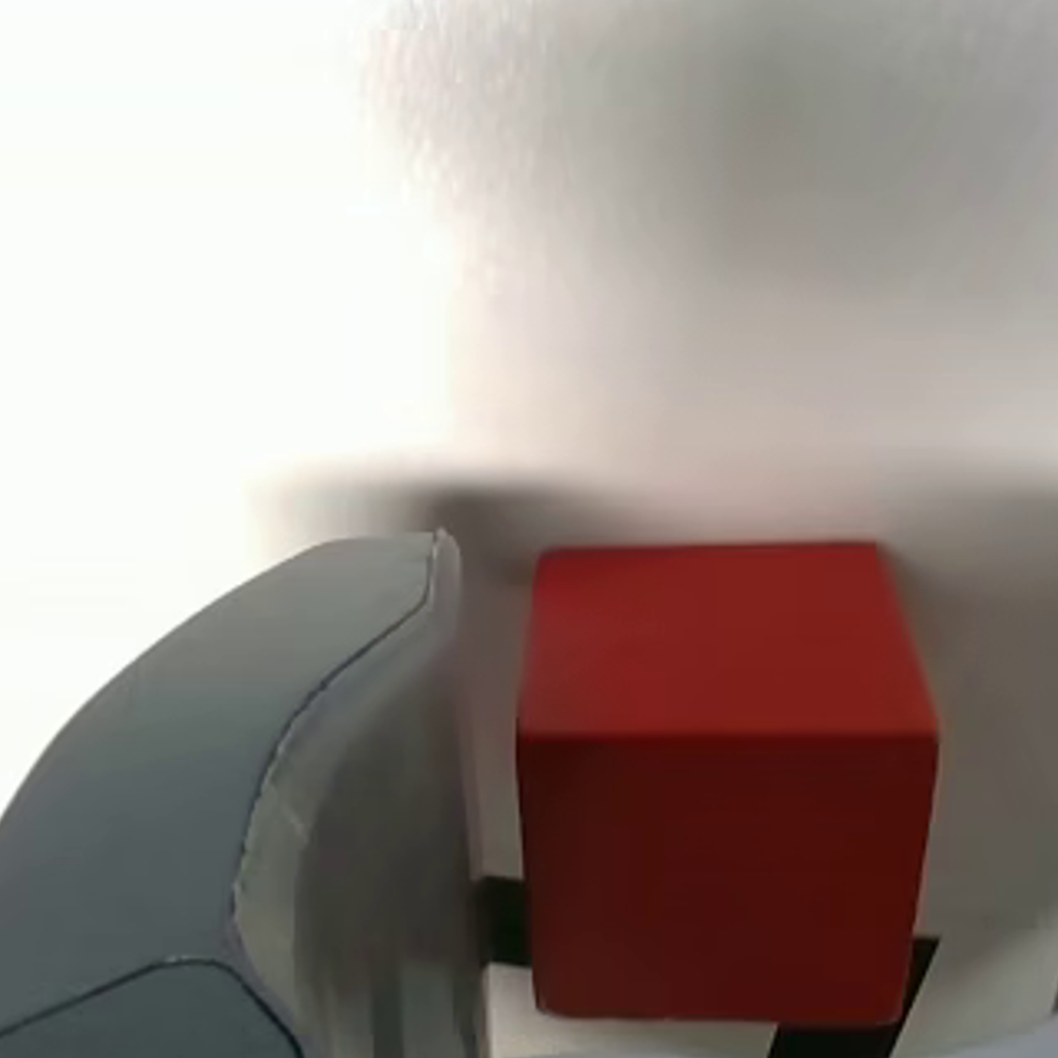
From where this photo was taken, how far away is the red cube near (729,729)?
12 centimetres
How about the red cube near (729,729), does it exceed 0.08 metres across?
nope
